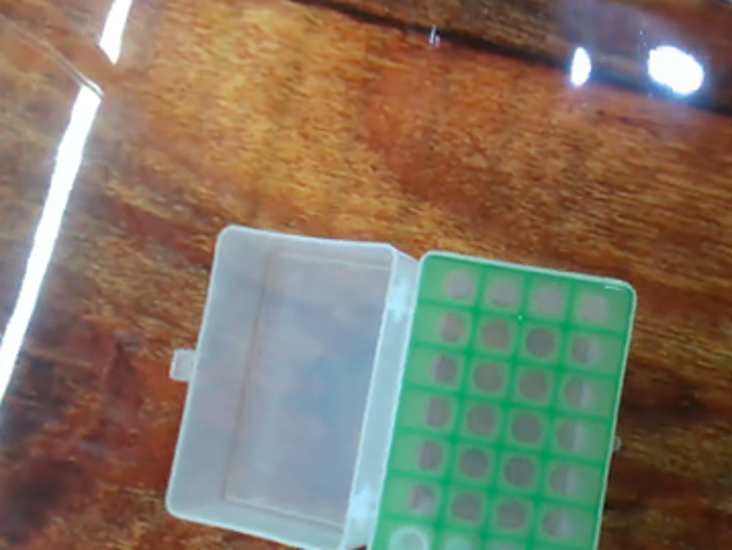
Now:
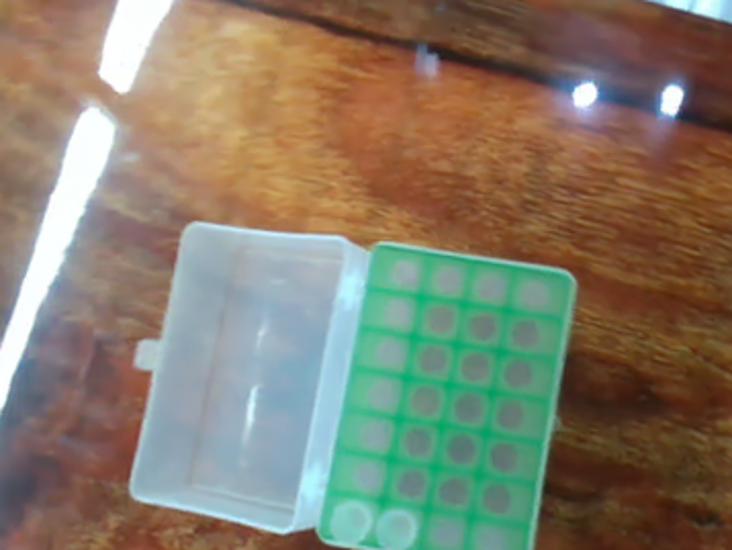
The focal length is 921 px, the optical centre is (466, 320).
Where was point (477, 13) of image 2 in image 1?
[513, 0]
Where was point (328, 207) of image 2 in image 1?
[358, 204]
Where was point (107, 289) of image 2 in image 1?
[128, 288]
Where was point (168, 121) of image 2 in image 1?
[189, 112]
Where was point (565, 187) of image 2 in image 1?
[604, 184]
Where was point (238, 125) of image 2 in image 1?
[262, 117]
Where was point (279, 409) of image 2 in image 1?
[313, 418]
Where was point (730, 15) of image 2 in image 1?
out of view
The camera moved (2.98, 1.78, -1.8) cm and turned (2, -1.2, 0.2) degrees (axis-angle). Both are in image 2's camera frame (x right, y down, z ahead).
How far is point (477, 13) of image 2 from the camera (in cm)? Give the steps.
Match in image 1: (513, 0)
Lens distortion: small
Corrected for the turn = (513, 0) rotated by (-2, 1.2, -0.2) degrees = (531, 35)
Parallax in x = 531 - 477 = 54 px
Pixels from centre = 531 - 466 = 65 px
Depth = (focal length * move right - pixels from centre * move ahead) / parallax = (921 * 2.98 - 65 * (-1.8)) / 54 = (2744.58 - (-117)) / 54 = 2861.58 / 54 = 53.0 cm
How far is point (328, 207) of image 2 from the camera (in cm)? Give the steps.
Match in image 1: (358, 204)
Lens distortion: small
Corrected for the turn = (358, 204) rotated by (-2, 1.2, -0.2) degrees = (378, 237)
Parallax in x = 378 - 328 = 50 px
Pixels from centre = 378 - 466 = -88 px
Depth = (focal length * move right - pixels from centre * move ahead) / parallax = (921 * 2.98 - (-88) * (-1.8)) / 50 = (2744.58 - 158.4) / 50 = 2586.18 / 50 = 51.7 cm
